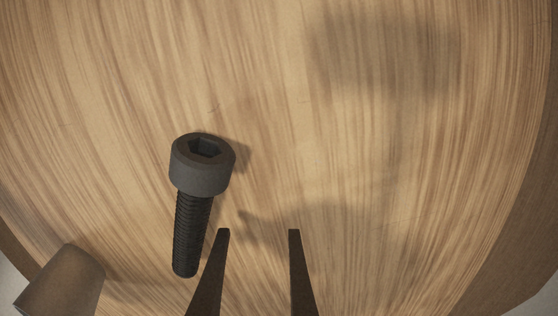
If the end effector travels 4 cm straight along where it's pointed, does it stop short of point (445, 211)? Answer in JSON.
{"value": false}

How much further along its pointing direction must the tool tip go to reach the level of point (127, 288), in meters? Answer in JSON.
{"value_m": 0.019}

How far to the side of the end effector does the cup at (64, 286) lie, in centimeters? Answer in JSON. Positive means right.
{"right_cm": -18.2}

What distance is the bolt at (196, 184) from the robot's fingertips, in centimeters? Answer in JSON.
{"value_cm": 4.8}

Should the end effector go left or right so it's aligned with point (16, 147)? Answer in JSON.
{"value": "left"}

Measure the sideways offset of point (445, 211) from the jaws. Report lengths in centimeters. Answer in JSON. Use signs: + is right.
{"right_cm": 13.3}

